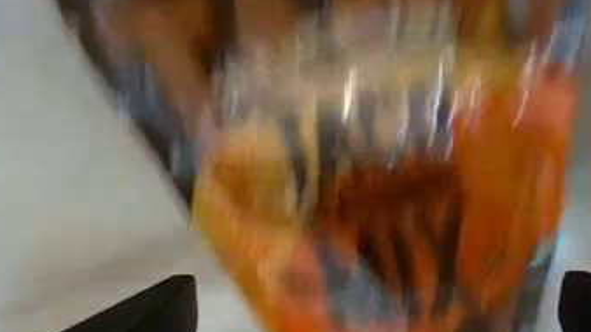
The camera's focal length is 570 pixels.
How much distance lies between the packet at (376, 194) and the point at (315, 325), point to point?
A. 1.3 in
B. 0.7 in
Answer:
A
Who is nearer to the camera, the point at (574, 156) or the point at (397, 27)?
A. the point at (397, 27)
B. the point at (574, 156)
Answer:
A
the depth at the point at (257, 189)?
A. 4.0 in
B. 6.0 in
Answer:
A
